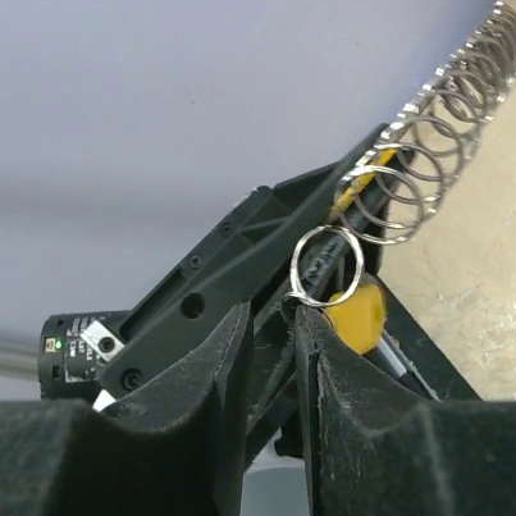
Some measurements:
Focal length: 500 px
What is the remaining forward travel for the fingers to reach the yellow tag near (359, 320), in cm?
0.6

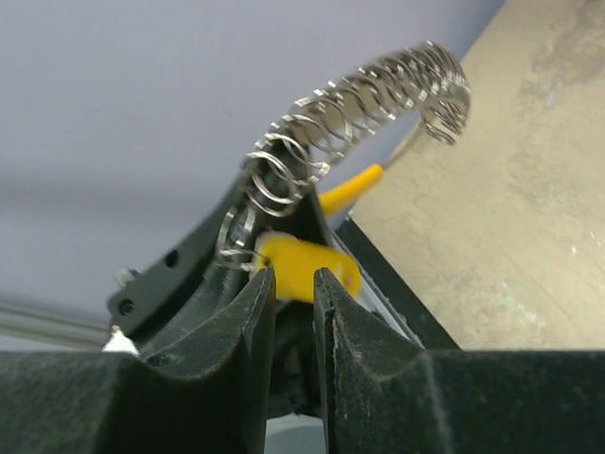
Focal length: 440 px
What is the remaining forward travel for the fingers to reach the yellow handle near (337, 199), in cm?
7.4

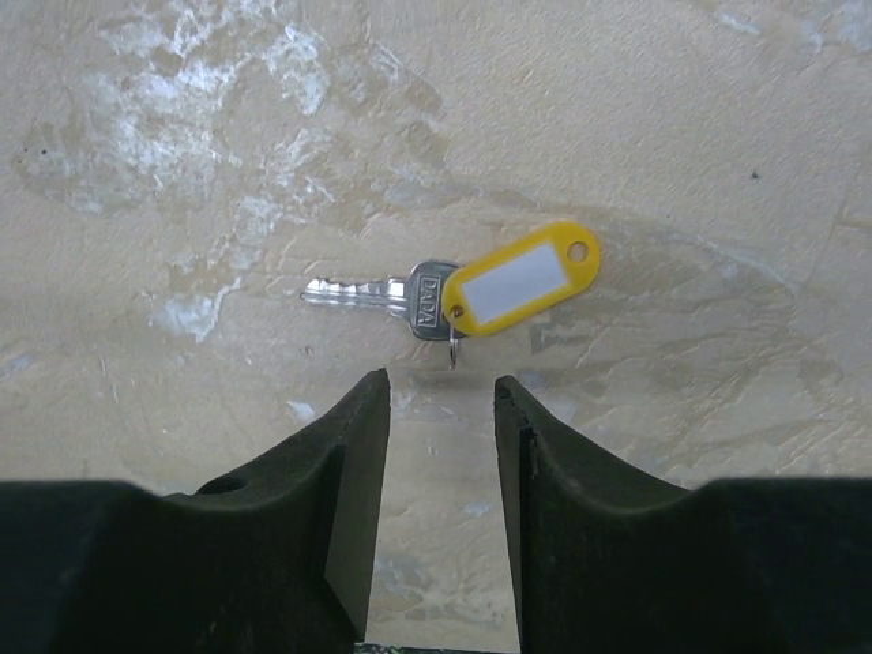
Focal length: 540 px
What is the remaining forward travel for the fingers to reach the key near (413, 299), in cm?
3.0

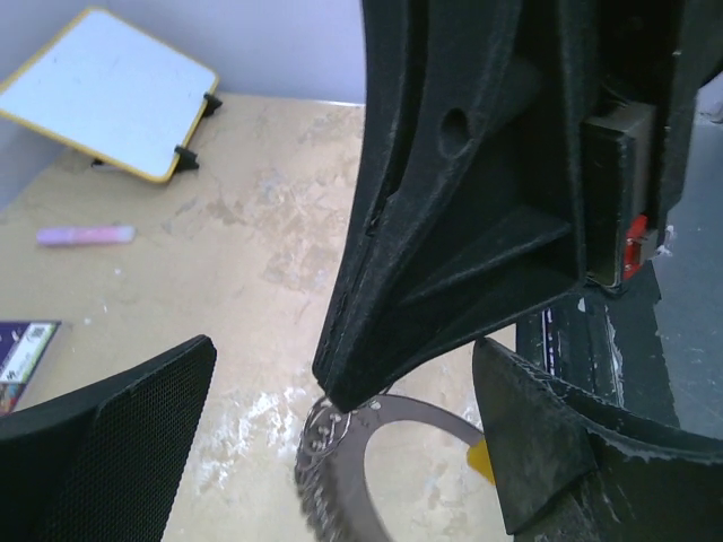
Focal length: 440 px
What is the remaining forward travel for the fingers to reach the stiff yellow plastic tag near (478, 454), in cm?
6.3

